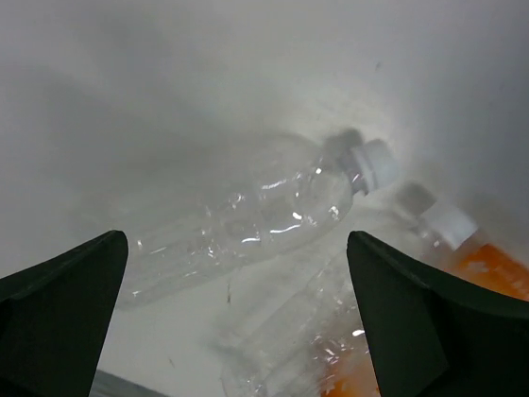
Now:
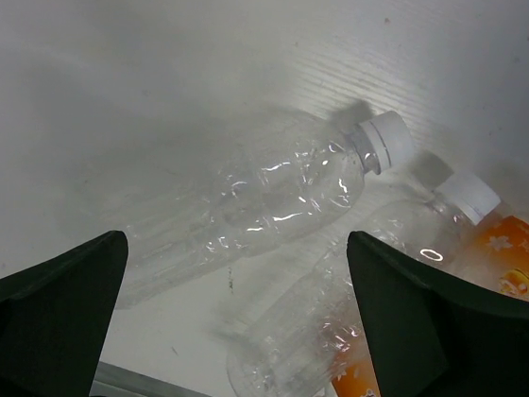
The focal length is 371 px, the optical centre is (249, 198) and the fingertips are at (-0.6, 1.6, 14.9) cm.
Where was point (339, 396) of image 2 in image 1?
out of view
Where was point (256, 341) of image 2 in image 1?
[250, 354]
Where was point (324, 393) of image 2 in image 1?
out of view
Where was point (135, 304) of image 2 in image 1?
[135, 307]
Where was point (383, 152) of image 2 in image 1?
[371, 175]
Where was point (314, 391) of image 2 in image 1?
out of view
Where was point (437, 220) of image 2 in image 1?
[421, 245]
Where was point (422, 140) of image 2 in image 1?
[408, 171]
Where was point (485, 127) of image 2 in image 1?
[464, 162]
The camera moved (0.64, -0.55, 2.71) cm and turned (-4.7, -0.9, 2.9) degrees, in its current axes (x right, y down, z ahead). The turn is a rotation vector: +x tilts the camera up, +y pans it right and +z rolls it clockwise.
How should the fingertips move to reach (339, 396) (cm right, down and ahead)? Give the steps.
In image 1: out of view, so can't triangulate
Depth ≈ 25.5 cm
Right of the camera ≈ 6.2 cm
Down from the camera ≈ 13.8 cm
From the fingertips = (right, down, depth) - fingertips = (6.2, 13.8, 25.5) - (-0.6, 1.6, 14.9) = (6.8, 12.2, 10.6) cm
Between the fingers? no
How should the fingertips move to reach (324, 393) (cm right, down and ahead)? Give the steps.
In image 1: out of view, so can't triangulate
Depth ≈ 28.3 cm
Right of the camera ≈ 5.8 cm
Down from the camera ≈ 15.1 cm
From the fingertips = (right, down, depth) - fingertips = (5.8, 15.1, 28.3) - (-0.6, 1.6, 14.9) = (6.4, 13.5, 13.4) cm
Between the fingers? no
